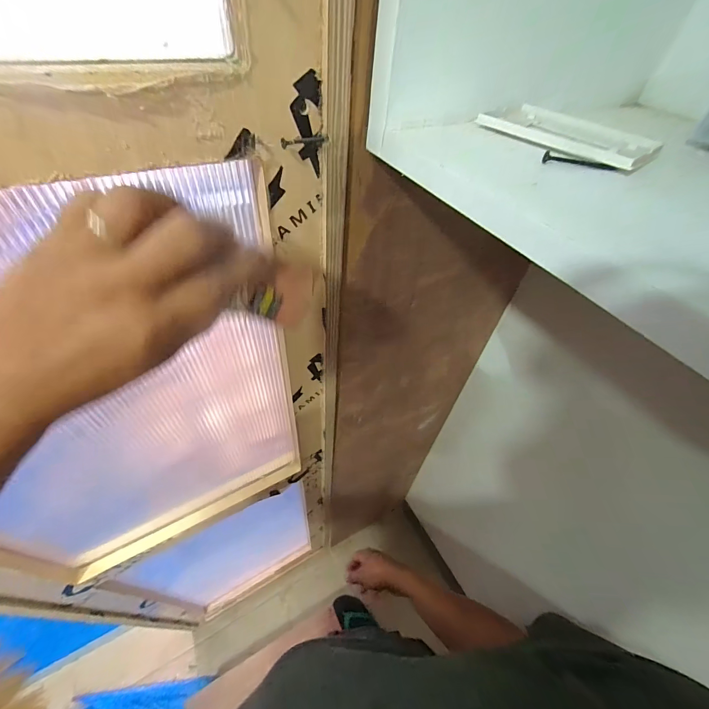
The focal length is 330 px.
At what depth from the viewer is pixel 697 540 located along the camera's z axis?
0.489 meters

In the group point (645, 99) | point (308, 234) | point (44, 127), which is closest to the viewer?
point (44, 127)

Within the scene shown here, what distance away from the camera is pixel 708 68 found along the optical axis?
293mm

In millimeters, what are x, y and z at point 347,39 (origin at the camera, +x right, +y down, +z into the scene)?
(-4, -208, 220)

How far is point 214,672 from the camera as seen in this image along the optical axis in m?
1.106

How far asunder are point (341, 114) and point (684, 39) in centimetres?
34.9

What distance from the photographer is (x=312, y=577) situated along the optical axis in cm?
128.1

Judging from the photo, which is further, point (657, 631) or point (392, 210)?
point (657, 631)

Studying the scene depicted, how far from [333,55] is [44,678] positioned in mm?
1915

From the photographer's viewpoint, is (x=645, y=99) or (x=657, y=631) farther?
(x=657, y=631)

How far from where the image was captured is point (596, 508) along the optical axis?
0.643 m

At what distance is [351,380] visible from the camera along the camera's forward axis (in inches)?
21.37

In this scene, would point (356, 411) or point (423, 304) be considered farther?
point (356, 411)

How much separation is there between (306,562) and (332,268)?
1308 millimetres

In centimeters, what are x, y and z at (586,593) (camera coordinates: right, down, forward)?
(50.7, 52.3, 72.9)

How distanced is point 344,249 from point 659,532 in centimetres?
67.6

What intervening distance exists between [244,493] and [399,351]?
1.361ft

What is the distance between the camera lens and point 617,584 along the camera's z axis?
2.181ft

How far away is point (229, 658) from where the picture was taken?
3.753 feet

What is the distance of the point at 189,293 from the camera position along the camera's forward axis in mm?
175

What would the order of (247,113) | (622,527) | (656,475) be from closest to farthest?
(247,113) < (656,475) < (622,527)

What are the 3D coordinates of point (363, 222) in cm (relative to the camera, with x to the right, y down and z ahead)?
(0.9, -13.2, 33.3)

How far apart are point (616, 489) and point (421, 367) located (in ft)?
1.305
